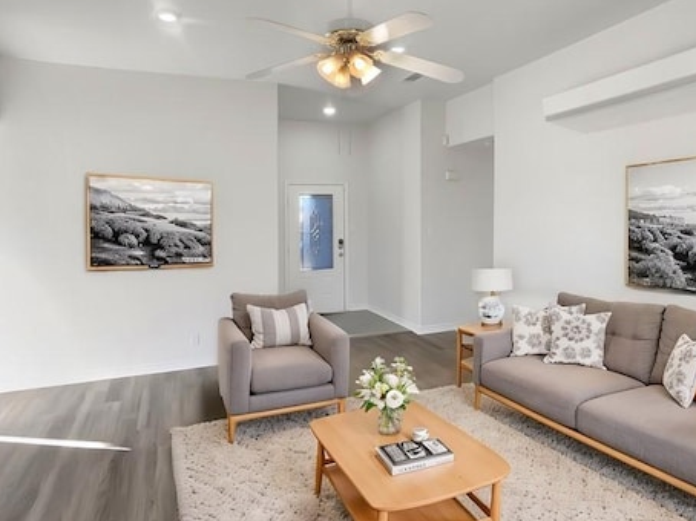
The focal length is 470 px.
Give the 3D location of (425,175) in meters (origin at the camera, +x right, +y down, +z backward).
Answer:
(0.97, -1.06, -5.99)

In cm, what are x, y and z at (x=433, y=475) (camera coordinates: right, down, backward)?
(36, 91, -196)

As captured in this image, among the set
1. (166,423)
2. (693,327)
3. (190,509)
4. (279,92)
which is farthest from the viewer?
(279,92)

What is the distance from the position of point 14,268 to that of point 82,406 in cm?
143

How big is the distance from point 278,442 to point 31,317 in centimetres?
271

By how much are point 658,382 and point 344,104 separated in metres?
4.72

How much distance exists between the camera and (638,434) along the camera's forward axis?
2.42 metres

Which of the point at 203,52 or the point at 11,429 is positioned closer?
the point at 11,429

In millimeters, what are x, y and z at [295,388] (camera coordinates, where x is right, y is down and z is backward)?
(-368, 891, -3227)

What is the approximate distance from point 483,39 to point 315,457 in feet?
11.2

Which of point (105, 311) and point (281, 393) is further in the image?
point (105, 311)

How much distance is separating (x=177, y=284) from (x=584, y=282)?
3762 mm

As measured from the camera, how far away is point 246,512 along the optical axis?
2.30 metres

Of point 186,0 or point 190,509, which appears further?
point 186,0

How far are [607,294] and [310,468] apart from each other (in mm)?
2705

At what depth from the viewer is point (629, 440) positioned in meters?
2.46

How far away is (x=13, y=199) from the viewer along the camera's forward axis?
409 cm

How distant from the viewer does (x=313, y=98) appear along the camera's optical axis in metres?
5.81

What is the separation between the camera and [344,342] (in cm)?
334

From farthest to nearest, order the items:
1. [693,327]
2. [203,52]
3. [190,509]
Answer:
[203,52] → [693,327] → [190,509]

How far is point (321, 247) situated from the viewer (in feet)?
24.5

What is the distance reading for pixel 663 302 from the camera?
11.2 feet

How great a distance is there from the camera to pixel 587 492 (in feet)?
8.06
